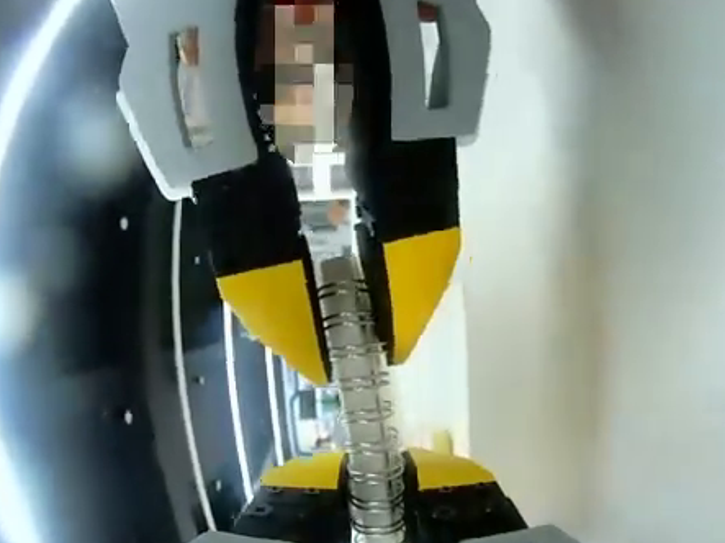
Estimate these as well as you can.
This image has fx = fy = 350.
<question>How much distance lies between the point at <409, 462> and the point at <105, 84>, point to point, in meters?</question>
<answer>3.444</answer>
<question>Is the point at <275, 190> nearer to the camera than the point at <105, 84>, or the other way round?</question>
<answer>point at <275, 190></answer>
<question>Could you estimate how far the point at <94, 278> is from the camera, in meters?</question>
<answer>2.168</answer>
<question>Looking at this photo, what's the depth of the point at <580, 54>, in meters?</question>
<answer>0.066</answer>
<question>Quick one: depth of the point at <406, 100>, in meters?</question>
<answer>0.065</answer>
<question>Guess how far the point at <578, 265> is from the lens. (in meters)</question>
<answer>0.080</answer>
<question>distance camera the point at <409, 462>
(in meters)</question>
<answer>0.093</answer>
